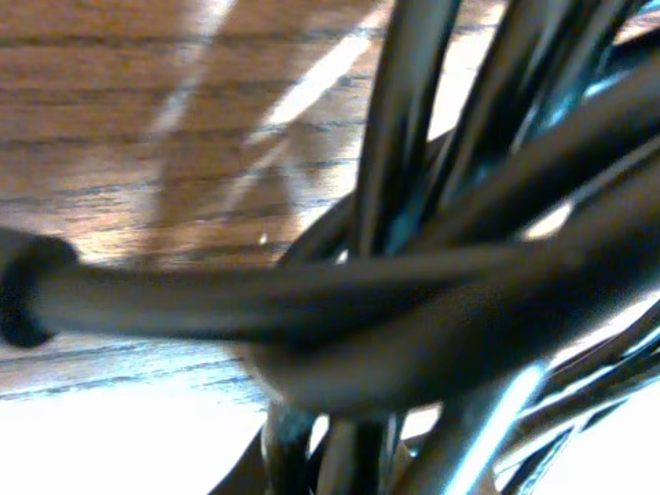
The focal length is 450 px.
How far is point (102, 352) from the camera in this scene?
70 mm

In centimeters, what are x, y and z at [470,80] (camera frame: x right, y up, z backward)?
(2.2, 2.6, -6.8)

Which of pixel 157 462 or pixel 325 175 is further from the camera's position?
pixel 157 462

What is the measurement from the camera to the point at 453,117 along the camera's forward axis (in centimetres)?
7.1

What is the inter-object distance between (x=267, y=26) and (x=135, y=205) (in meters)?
0.028

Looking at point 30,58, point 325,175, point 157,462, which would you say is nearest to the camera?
point 30,58

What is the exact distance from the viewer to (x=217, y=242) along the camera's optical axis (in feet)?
0.219

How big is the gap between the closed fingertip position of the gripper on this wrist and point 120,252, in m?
0.055

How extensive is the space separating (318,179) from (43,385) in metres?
0.053

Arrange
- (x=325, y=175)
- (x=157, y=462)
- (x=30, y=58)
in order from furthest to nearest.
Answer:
(x=157, y=462) > (x=325, y=175) > (x=30, y=58)

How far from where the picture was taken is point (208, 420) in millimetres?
89

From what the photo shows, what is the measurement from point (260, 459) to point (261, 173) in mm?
40

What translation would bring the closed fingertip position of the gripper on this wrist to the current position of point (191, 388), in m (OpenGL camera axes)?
(-0.024, 0.008, 0.013)

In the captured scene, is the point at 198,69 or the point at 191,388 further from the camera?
the point at 191,388

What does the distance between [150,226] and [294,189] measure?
2.1cm

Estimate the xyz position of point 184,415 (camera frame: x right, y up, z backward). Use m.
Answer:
(-0.028, -0.032, -0.086)

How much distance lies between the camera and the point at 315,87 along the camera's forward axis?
5.9 cm

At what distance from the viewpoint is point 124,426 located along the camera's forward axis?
0.265ft

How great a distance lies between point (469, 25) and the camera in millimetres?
63

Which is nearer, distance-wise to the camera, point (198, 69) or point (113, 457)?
point (198, 69)

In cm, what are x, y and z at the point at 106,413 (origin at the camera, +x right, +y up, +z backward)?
(-3.9, -2.9, -7.7)

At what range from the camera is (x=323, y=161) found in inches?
2.60

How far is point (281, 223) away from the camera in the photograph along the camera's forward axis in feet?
0.228
